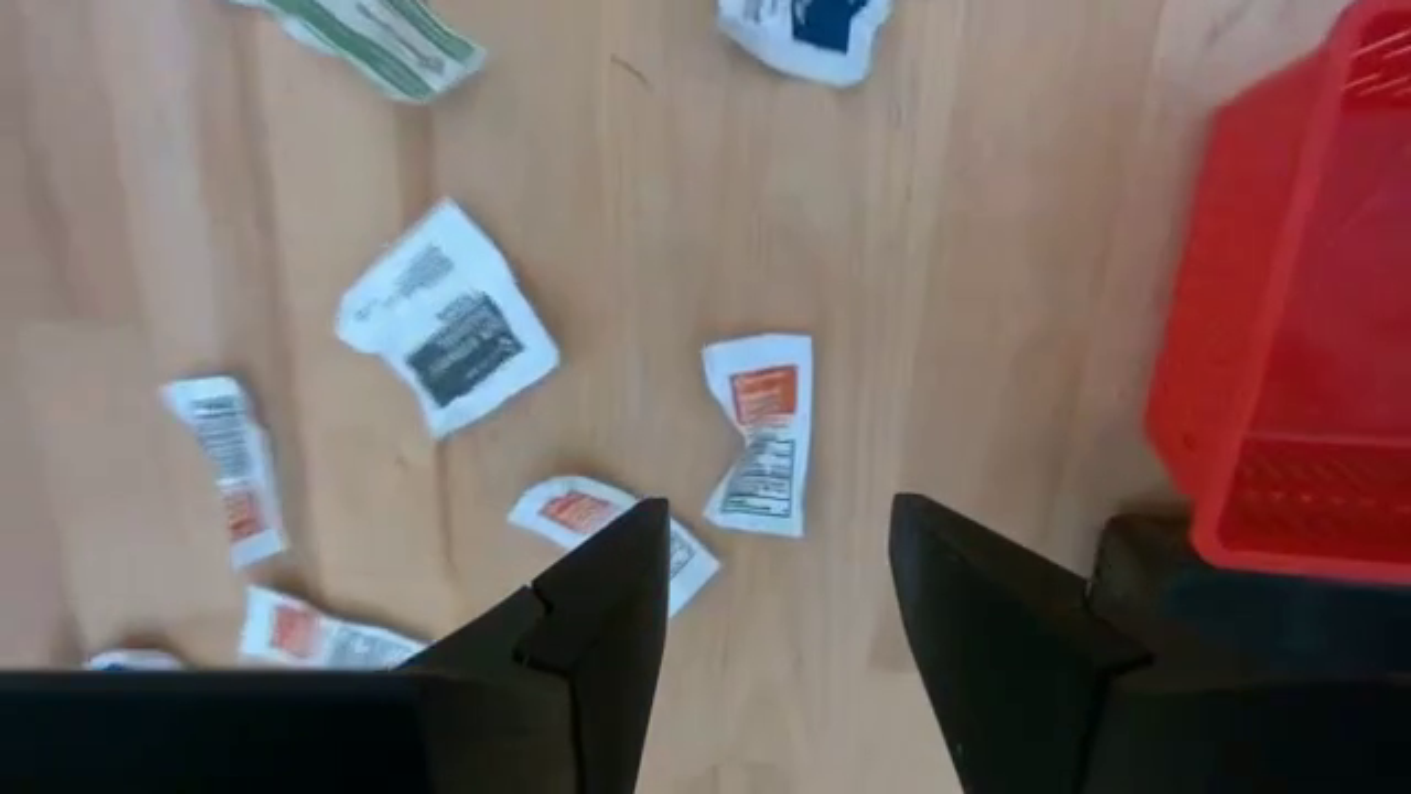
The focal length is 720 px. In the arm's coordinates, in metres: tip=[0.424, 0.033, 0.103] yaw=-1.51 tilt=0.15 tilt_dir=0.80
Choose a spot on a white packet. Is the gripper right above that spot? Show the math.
White packet: at (761, 365)
Going straight down, the gripper lands at: (780, 380)
Offset right in the image ≈ -0.006 m
Offset up in the image ≈ 0.004 m
Image right, in the arm's axes = (cos(yaw), sin(yaw)) = (cos(-1.51), sin(-1.51)) = (0.061, -0.998)
Image up, in the arm's axes = (-sin(yaw), cos(yaw)) = (0.998, 0.061)
Move = offset right × image right + offset up × image up = -0.006 × (0.061, -0.998) + 0.004 × (0.998, 0.061) = (0.004, 0.006) m
Goal = tip + move = (0.424, 0.033) + (0.004, 0.006) = (0.428, 0.039) m
Length of the move = √(0.004² + 0.006²) = 0.007 m
Lined up (within 0.02 m)? 0.007 < 0.02, so yes
